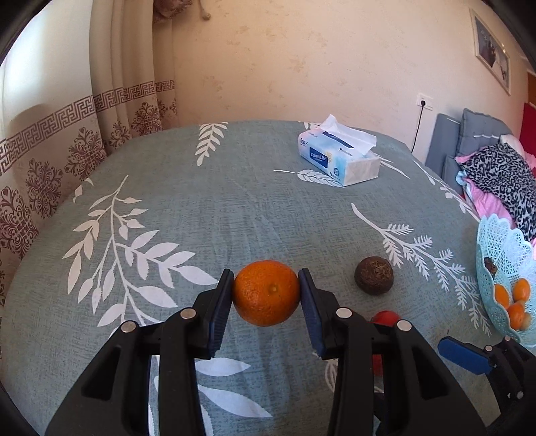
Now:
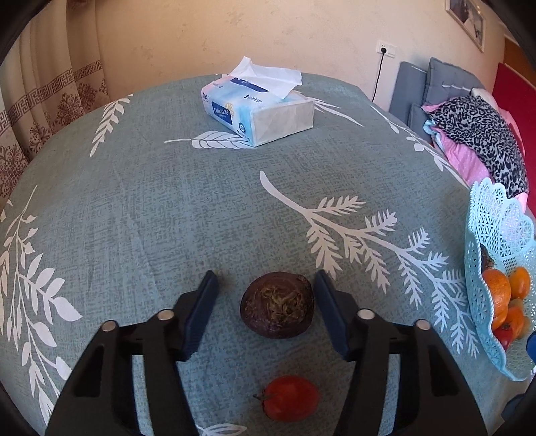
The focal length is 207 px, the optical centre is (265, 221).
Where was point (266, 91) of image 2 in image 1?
[352, 147]
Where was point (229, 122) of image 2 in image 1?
[325, 166]
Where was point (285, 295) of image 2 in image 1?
[382, 264]
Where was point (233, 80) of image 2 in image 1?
[324, 133]
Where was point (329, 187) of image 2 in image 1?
[392, 218]
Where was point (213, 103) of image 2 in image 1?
[311, 149]
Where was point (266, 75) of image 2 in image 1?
[349, 134]
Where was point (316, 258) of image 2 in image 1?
[389, 255]
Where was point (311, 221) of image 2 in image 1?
[384, 236]
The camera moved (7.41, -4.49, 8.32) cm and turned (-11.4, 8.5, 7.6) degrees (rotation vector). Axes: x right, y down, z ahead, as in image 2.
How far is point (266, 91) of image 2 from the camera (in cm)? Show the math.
Match in image 1: (352, 147)
Lens distortion: too large to triangulate
Depth ≈ 19.6 cm
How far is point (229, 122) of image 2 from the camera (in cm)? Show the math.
Match in image 1: (325, 166)
Lens distortion: too large to triangulate
Depth ≈ 21.8 cm
